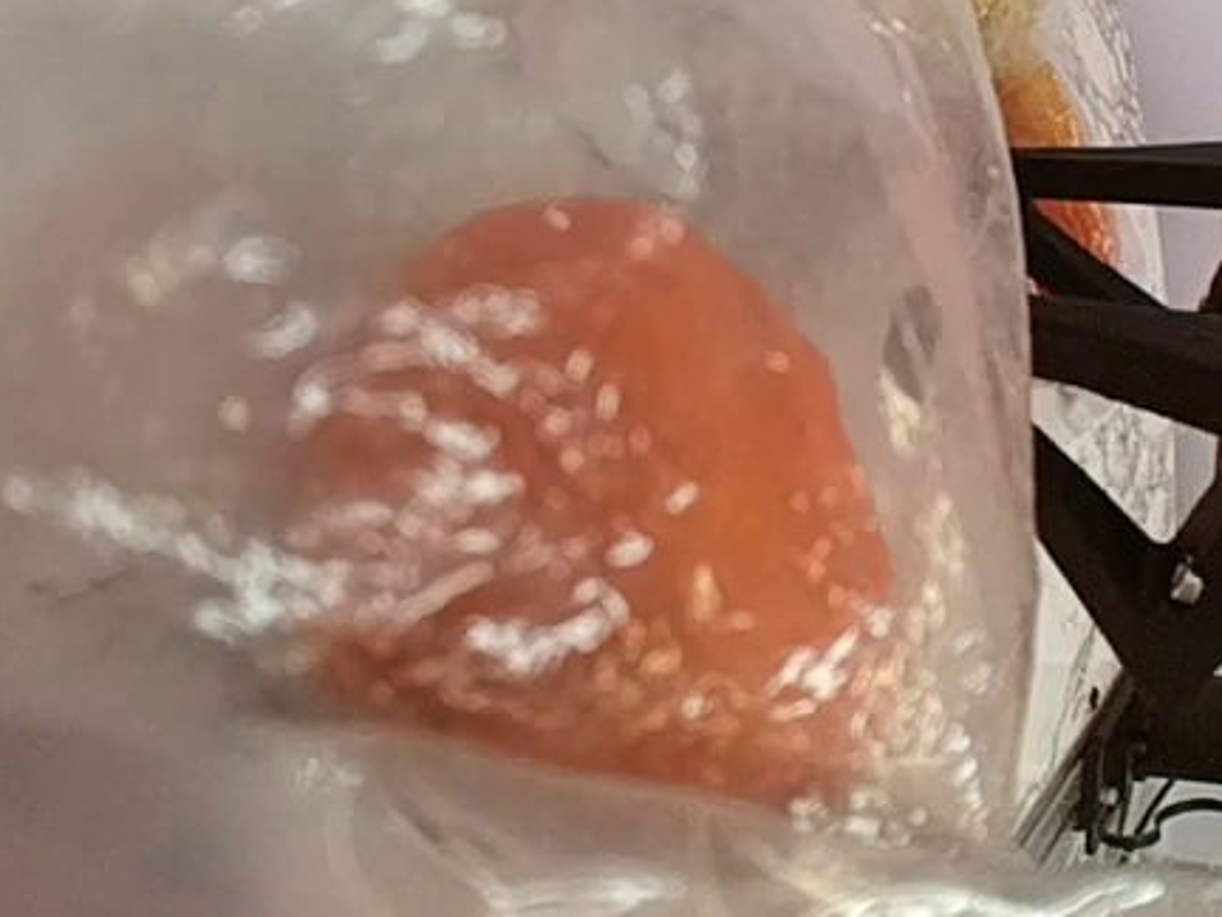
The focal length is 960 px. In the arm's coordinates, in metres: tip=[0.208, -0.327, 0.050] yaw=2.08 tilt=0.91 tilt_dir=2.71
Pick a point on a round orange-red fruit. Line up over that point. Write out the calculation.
Round orange-red fruit: at (589, 493)
Where the gripper would land: (427, 810)
Offset right in the image: about 0.020 m
Offset up in the image: about 0.039 m
Image right, in the arm's axes = (cos(yaw), sin(yaw)) = (cos(2.08), sin(2.08)) = (-0.487, 0.873)
Image up, in the arm's axes = (-sin(yaw), cos(yaw)) = (-0.873, -0.487)
Move = offset right * image right + offset up * image up = 0.020 * (-0.487, 0.873) + 0.039 * (-0.873, -0.487) = (-0.044, -0.002) m
Target = tip + move = (0.208, -0.327) + (-0.044, -0.002) = (0.164, -0.329) m
Distance to move = sqrt((-0.044)^2 + (-0.002)^2) = 0.044 m
Lined up to begin with (within 0.02 m)? 0.044 >= 0.02, so no
